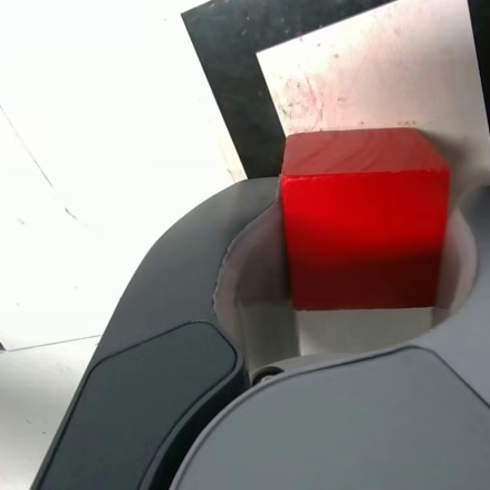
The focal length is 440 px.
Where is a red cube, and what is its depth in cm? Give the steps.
Location: (363, 193)
Endpoints: (285, 222), (446, 216)
Apparent size = √((446 - 285)² + (222 - 216)²) = 161 px
Physical size ≈ 3.9 cm
Depth = focal length × physical size / apparent size = 440 × 3.9 / 161 = 10.7 cm
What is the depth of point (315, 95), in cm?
13.6
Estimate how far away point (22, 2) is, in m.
0.138
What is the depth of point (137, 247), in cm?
17.6
